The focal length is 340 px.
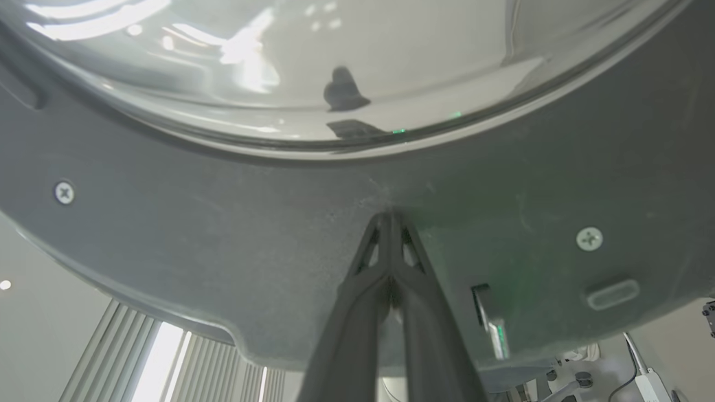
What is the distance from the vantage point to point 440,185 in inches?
4.64

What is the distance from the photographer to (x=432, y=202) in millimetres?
119

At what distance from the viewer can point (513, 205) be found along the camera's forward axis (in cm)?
11.3

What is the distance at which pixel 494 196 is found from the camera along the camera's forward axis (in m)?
0.114

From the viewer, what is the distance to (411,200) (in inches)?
4.72

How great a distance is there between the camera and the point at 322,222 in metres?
0.126
